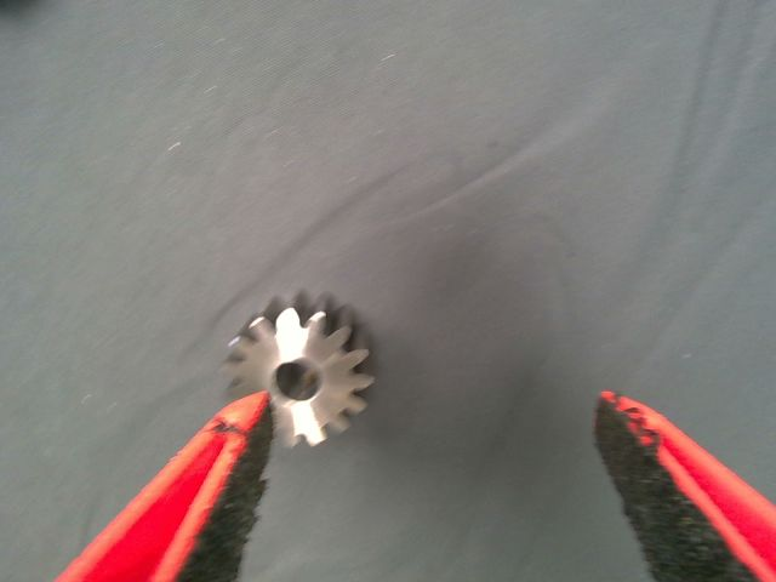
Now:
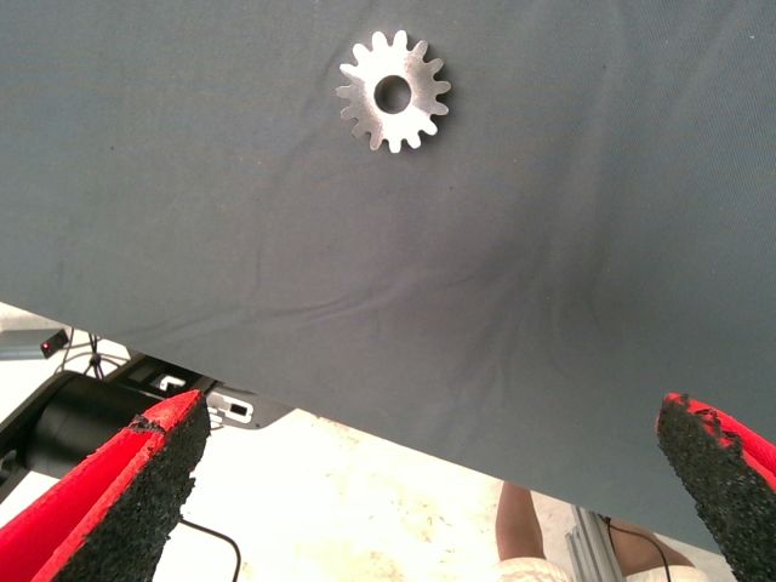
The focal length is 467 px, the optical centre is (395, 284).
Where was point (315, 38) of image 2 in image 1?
[212, 278]
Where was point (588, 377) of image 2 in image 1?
out of view
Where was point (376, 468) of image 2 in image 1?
out of view
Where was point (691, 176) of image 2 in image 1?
hidden
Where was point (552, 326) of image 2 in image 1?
out of view
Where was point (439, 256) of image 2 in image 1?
[334, 536]
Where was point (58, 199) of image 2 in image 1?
out of view
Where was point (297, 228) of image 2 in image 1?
hidden
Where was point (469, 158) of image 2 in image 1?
[385, 431]
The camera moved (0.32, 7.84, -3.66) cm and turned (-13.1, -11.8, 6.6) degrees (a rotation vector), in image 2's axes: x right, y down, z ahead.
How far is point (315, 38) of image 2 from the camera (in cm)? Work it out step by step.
Match in image 1: (212, 278)
Lens distortion: small
Corrected for the turn = (212, 278) rotated by (13.1, 11.8, -6.6) degrees = (308, 188)
Parallax in y = 188 − 38 = 150 px
Pixels from centre = 188 − 284 = -96 px
Depth = (focal length × move down − pixels from centre × move ahead) ÷ parallax = (467 × 7.84 − (-96) × (-3.66)) ÷ 150 = (3661.28 − 351.36) ÷ 150 = 3309.92 ÷ 150 = 22.1 cm
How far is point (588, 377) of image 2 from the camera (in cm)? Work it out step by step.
Match in image 1: out of view, so can't triangulate
Depth ≈ 29.1 cm
